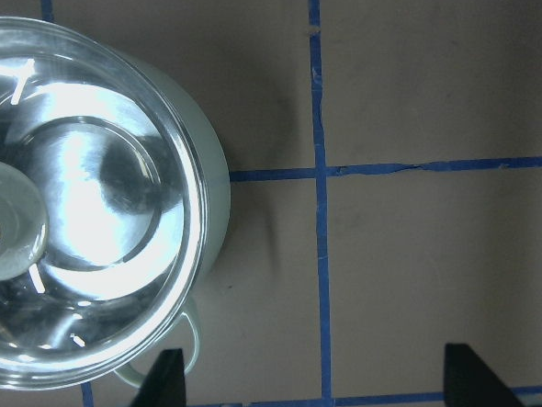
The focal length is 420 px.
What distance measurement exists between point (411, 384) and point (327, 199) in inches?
8.31

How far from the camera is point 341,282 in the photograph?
1.371ft

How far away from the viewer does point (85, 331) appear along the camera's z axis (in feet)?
1.061

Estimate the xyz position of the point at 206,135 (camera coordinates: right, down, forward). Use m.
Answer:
(-0.053, -0.055, 0.346)

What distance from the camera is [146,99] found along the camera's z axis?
26.9cm

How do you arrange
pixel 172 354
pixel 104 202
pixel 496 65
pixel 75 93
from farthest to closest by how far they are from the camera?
pixel 496 65 > pixel 104 202 > pixel 75 93 > pixel 172 354

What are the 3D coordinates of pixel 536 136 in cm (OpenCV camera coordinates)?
(25.1, -6.4, 39.4)

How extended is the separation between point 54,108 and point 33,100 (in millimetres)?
16

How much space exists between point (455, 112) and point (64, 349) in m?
0.381

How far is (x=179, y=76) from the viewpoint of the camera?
390 millimetres

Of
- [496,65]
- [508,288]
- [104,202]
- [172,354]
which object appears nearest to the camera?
[172,354]

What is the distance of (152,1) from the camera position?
1.250 ft

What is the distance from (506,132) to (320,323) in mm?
257

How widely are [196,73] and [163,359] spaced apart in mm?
306

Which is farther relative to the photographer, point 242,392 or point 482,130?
point 242,392

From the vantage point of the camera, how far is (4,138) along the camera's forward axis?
13.77 inches

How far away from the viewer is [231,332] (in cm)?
42.7

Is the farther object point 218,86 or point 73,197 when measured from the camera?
point 218,86

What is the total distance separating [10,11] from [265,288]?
1.137ft

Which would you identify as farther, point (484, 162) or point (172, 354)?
point (484, 162)

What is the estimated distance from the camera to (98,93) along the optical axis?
1.098ft

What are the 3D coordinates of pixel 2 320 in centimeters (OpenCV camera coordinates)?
(-20.2, 8.8, 32.5)

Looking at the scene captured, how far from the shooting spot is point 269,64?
388mm
